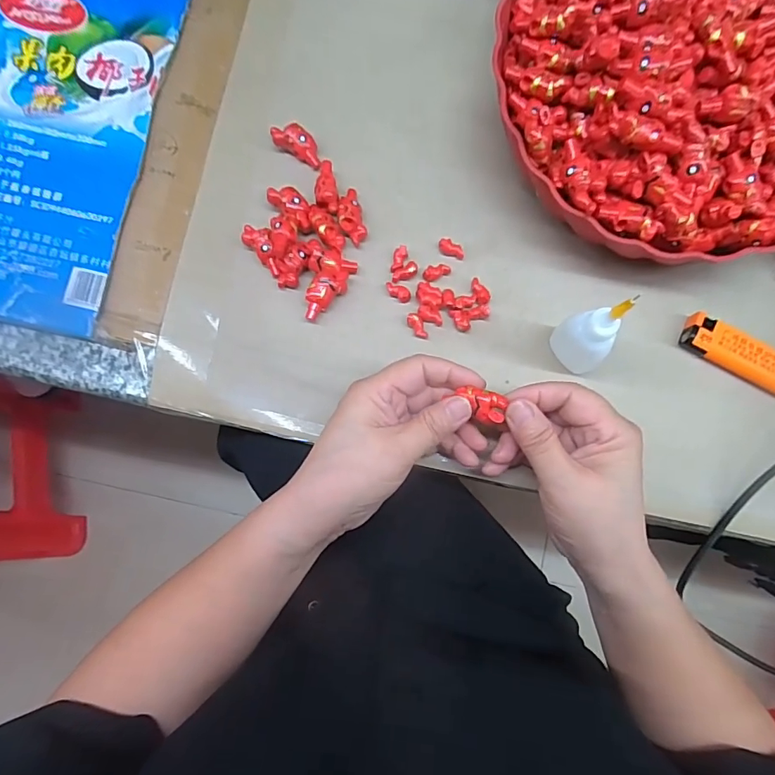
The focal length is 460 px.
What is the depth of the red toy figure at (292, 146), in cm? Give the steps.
Edges: (269, 131), (321, 160)
True size ≈ 4.0 cm
Size in the image = √((321 − 269)² + (160 − 131)²) = 60 px
Distance = focal length × true size / size in the image = 460 × 4.0 / 60 = 30.7 cm
